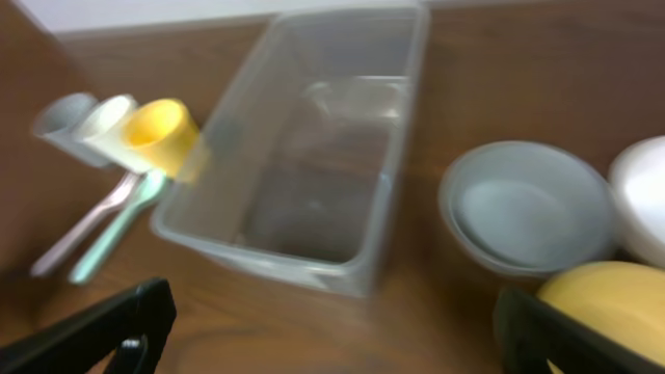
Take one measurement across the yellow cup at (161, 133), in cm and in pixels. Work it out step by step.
Real span ≈ 7.6 cm
Opposite edges: (144, 157), (183, 104)
Span in pixels = √((183 − 144)² + (157 − 104)²) = 66 px
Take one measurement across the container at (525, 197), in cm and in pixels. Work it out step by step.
Real span ≈ 12.0 cm
Opposite edges: (524, 142), (529, 276)
Span in pixels = √((529 − 524)² + (276 − 142)²) = 134 px
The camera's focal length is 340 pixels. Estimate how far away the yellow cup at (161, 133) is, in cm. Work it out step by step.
Distance from the camera = focal length × real span / span in pixels = 340 × 7.6 / 66 = 39.2 cm
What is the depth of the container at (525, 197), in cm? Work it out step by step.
Distance from the camera = focal length × real span / span in pixels = 340 × 12.0 / 134 = 30.4 cm
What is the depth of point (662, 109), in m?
0.325
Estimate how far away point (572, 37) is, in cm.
41.0
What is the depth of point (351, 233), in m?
0.338
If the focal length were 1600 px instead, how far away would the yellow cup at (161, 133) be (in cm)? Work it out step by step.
Distance from the camera = focal length × real span / span in pixels = 1600 × 7.6 / 66 = 184.2 cm
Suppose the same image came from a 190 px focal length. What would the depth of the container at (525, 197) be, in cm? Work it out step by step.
Distance from the camera = focal length × real span / span in pixels = 190 × 12.0 / 134 = 17.0 cm
